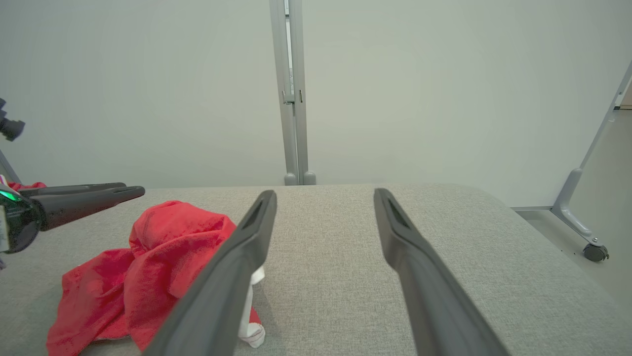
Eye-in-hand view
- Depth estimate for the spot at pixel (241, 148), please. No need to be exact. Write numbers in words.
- Twenty-eight inches.
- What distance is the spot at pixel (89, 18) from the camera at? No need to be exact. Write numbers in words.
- Twenty-two inches.
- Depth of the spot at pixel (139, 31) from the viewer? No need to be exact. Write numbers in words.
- Twenty-three inches.
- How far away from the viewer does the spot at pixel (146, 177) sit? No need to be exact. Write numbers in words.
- Thirty inches.
